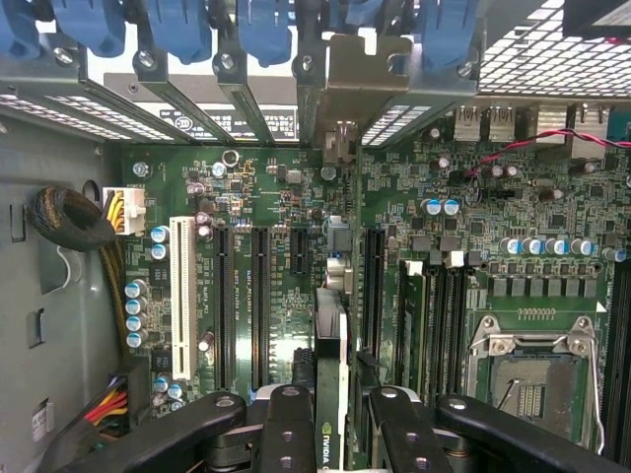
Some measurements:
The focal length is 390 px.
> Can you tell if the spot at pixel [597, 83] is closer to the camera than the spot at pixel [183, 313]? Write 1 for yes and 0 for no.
1
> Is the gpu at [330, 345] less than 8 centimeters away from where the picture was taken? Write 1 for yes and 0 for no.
0
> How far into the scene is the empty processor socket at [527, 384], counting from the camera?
Looking through the camera, the empty processor socket at [527, 384] is about 22.2 centimeters away.
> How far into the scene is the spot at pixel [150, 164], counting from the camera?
The z-distance from the camera to the spot at pixel [150, 164] is 20.6 centimeters.
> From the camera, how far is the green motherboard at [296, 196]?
The image puts the green motherboard at [296, 196] at a depth of 21.0 centimeters.
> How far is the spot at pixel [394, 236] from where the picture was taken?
The spot at pixel [394, 236] is at a depth of 21.3 centimeters.
